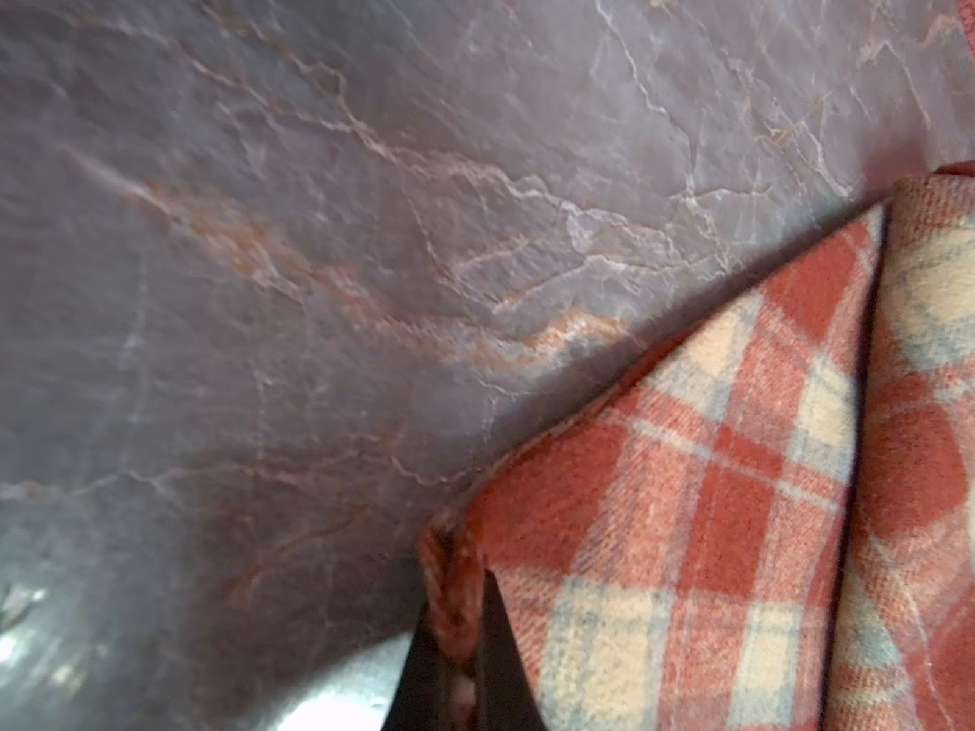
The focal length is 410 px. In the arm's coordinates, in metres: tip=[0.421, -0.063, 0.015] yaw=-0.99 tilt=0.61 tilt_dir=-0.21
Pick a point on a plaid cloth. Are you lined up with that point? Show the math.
Plaid cloth: at (836, 430)
Where the gripper would land if lowered vertically: (446, 587)
Error right in the image ≈ 0.173 m
Error up in the image ≈ 0.020 m
Image right, in the arm's axes = (cos(yaw), sin(yaw)) = (cos(-0.99), sin(-0.99)) = (0.549, -0.836)
Image up, in the arm's axes = (-sin(yaw), cos(yaw)) = (0.836, 0.549)
Move = error right × image right + error up × image up = 0.173 × (0.549, -0.836) + 0.020 × (0.836, 0.549) = (0.112, -0.134) m
New position = tip + move = (0.421, -0.063) + (0.112, -0.134) = (0.533, -0.197) m
Distance to move = √(0.112² + (-0.134)²) = 0.175 m
Lined up (within 0.02 m)? 0.175 ≥ 0.02, so no
